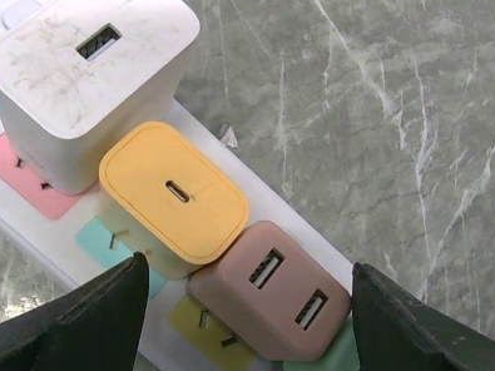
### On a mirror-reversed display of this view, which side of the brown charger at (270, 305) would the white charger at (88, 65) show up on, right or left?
Right.

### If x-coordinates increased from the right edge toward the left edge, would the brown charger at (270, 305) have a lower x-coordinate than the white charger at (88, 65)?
Yes.

